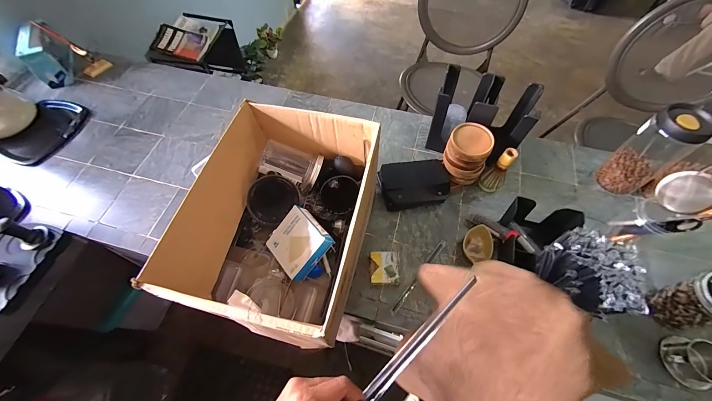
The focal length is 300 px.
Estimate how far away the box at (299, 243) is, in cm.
61.8
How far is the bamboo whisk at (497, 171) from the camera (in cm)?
75.0
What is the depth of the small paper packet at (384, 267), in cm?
67.9
